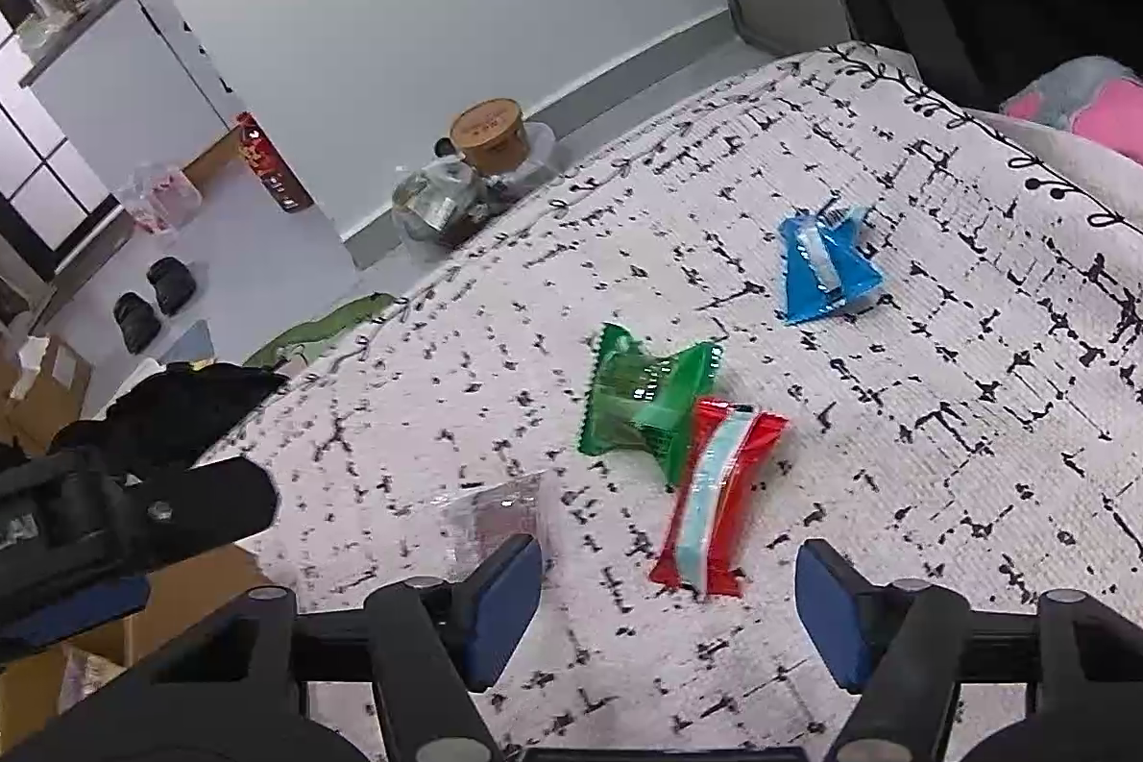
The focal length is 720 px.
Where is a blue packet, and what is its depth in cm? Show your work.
Location: (829, 280)
Edge pixels: (825, 215), (835, 312)
Span in pixels = sqrt((835 - 825)^2 + (312 - 215)^2) = 98 px
True span ≈ 4.1 cm
Distance from the camera = focal length * true span / span in pixels = 720 * 4.1 / 98 = 30.1 cm
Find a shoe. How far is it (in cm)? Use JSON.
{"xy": [135, 319], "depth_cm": 148.2}
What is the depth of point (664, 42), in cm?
134.7
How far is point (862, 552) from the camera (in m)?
0.231
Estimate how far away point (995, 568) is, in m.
0.206
